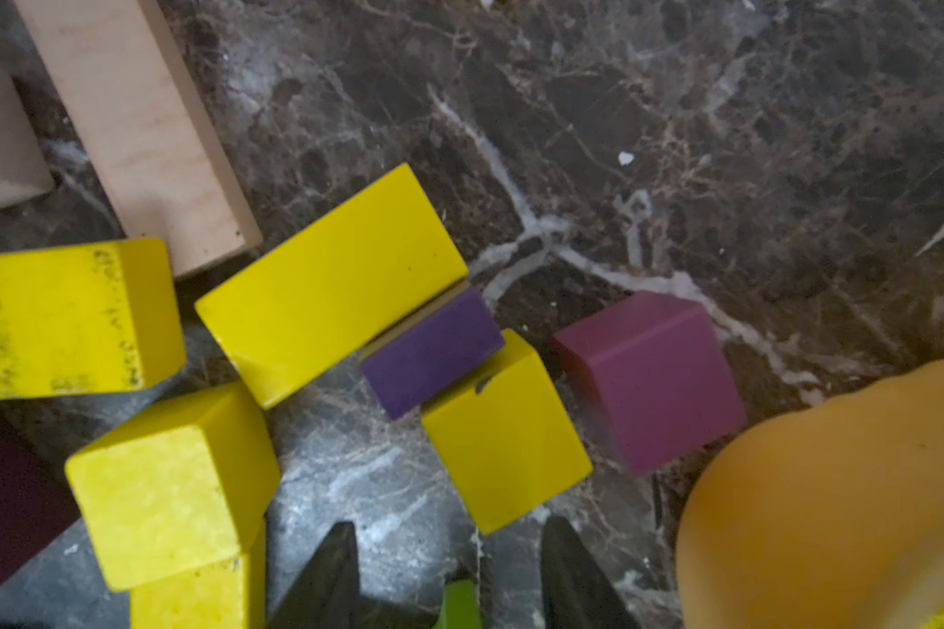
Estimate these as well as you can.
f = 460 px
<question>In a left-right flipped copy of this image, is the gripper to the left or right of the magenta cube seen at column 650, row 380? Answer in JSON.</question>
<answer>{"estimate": "right"}</answer>
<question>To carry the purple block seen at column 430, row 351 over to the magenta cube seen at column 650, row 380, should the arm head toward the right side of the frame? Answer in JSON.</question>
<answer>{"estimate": "yes"}</answer>
